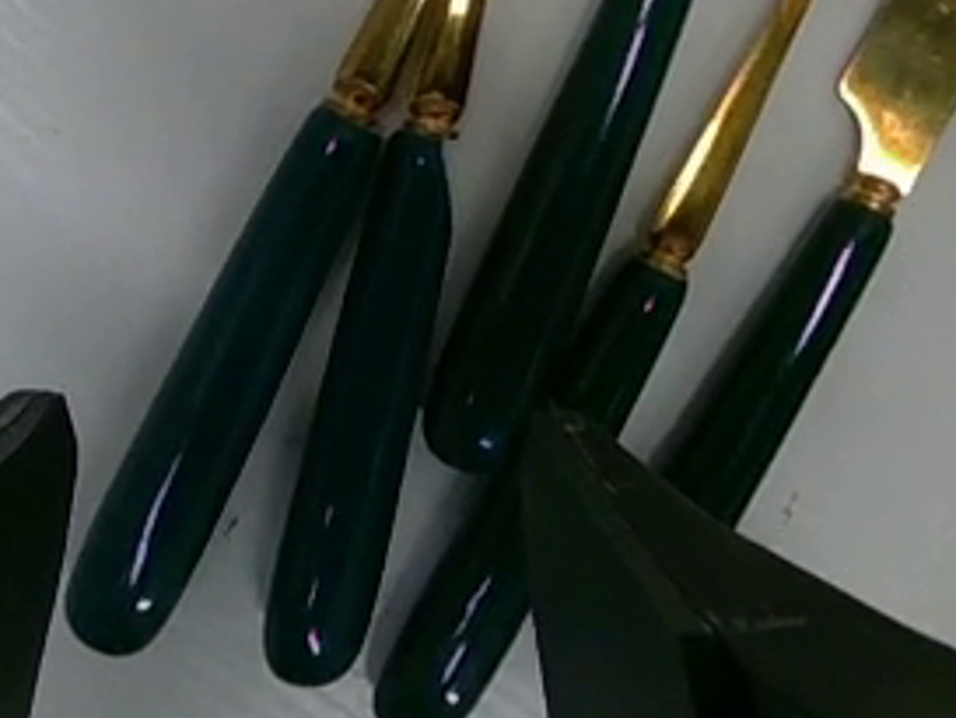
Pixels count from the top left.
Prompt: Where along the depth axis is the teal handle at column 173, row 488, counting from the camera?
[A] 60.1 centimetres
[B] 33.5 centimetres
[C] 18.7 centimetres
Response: C

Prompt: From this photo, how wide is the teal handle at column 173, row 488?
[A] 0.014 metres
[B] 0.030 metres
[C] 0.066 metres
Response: A

